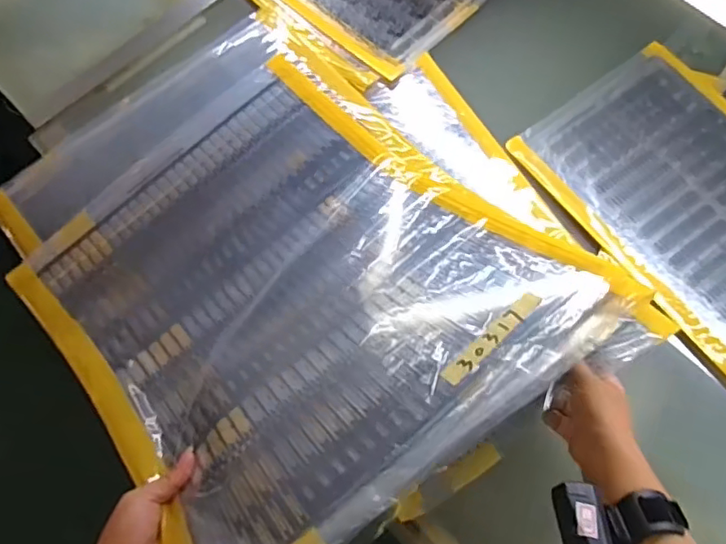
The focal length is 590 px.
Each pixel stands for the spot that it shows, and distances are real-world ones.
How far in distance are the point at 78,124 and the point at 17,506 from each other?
102.8cm

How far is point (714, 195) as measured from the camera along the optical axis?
66.5cm

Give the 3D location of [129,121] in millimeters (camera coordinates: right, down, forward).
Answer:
(-301, -196, 807)

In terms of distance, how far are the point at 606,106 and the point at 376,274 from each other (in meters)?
0.387

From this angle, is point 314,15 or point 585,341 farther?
point 314,15

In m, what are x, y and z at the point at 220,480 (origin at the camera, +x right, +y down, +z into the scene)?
(-0.115, 0.171, 0.494)

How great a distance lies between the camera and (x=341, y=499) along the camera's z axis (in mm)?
426

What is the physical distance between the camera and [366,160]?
0.728 metres

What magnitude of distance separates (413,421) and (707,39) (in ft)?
2.167

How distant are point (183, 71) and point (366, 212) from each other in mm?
343

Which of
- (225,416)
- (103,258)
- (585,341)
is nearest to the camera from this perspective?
(585,341)

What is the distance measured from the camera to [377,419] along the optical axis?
18.53 inches

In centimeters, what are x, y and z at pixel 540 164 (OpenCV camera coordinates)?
(22.0, -13.2, 70.7)

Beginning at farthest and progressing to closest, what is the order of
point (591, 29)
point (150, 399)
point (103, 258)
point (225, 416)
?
point (591, 29), point (103, 258), point (150, 399), point (225, 416)

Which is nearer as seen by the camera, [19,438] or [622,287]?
[622,287]

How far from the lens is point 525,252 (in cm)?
54.6

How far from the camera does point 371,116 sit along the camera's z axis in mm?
765

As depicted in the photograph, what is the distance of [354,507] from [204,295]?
0.344 m

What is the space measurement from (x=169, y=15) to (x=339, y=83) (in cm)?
27.4

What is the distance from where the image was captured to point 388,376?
0.499 metres

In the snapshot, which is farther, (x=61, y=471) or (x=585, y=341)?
(x=61, y=471)

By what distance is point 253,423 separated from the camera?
20.56 inches

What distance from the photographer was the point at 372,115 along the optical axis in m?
0.766
